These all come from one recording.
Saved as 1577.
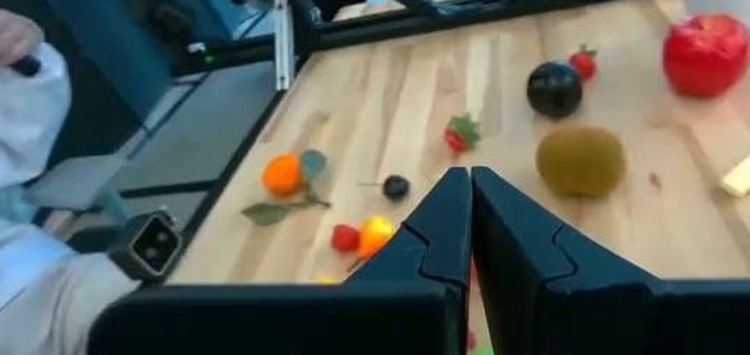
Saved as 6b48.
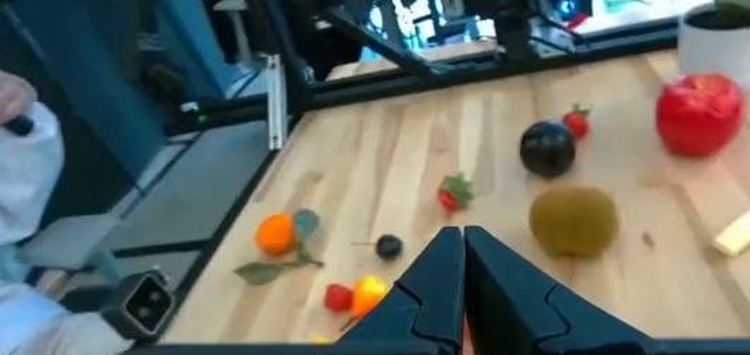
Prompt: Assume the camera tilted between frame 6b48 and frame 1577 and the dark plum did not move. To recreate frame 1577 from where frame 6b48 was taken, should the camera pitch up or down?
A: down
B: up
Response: A

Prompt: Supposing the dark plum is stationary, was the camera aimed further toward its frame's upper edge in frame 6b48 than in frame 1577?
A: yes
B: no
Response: A

